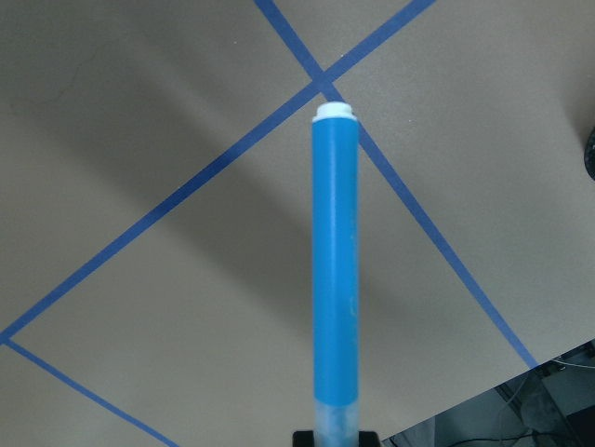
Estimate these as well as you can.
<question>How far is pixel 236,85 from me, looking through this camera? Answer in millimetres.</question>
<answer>Roughly 314 millimetres from the viewpoint.</answer>
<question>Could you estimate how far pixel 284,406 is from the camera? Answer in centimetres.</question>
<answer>That's 50.6 centimetres.</answer>
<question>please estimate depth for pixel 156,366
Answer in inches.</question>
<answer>Its depth is about 18.2 inches.</answer>
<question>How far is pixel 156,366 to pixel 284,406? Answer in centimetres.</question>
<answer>I get 15.6 centimetres.</answer>
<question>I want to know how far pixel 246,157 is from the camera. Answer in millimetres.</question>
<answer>About 344 millimetres from the camera.</answer>
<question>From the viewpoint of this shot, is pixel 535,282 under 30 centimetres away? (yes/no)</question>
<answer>No</answer>
